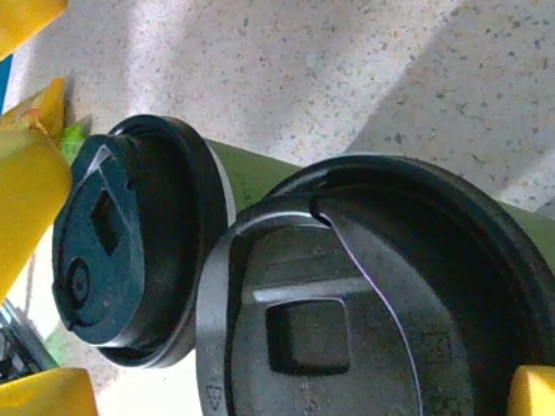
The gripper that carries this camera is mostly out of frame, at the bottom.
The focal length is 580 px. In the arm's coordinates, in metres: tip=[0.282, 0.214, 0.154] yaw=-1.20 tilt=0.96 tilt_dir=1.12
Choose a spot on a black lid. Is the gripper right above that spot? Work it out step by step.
Black lid: pixel (376, 300)
Spot straight below the gripper: (372, 383)
Offset right in the picture ~ 0.002 m
Offset up in the picture ~ 0.014 m
Picture right, in the arm's axes = (cos(yaw), sin(yaw)) = (cos(-1.20), sin(-1.20)) = (0.362, -0.932)
Picture up, in the arm's axes = (-sin(yaw), cos(yaw)) = (0.932, 0.362)
Move = offset right * picture right + offset up * picture up = 0.002 * (0.362, -0.932) + 0.014 * (0.932, 0.362) = (0.014, 0.003) m
Target = tip + move = (0.282, 0.214) + (0.014, 0.003) = (0.296, 0.217) m
Distance to move = sqrt(0.014**2 + 0.003**2) = 0.014 m
Lined up (within 0.02 m)? 0.014 < 0.02, so yes
